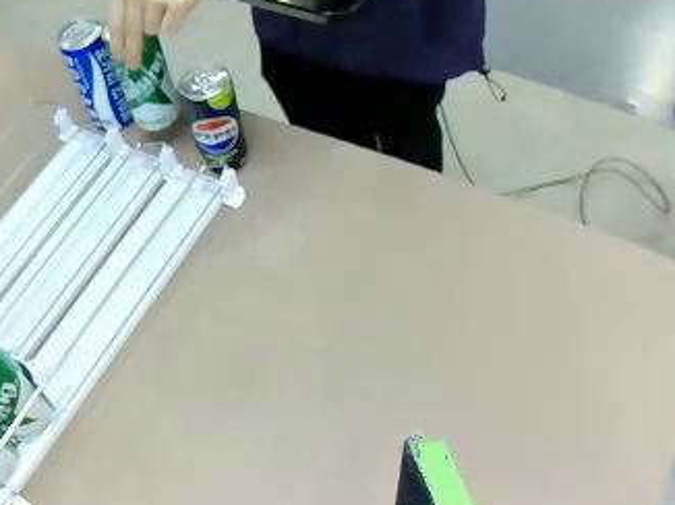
point-to-point distance the table at pixel [419, 330]–the spot at [419, 311] (inches):
0.7
deeper object, the spot at [475, 102] vs the table at pixel [419, 330]:
spot at [475, 102]
lens-to-spot at [206, 323] distance (inches):
26.5
estimated 3D distance, the spot at [114, 369] to the spot at [263, 477] (inches):
6.7
the spot at [263, 477] distance from viewpoint (inches):
23.4
distance the spot at [531, 245] to the spot at [653, 119] (inches):
56.3
the spot at [419, 311]/the spot at [653, 119] closer to camera:
spot at [419, 311]
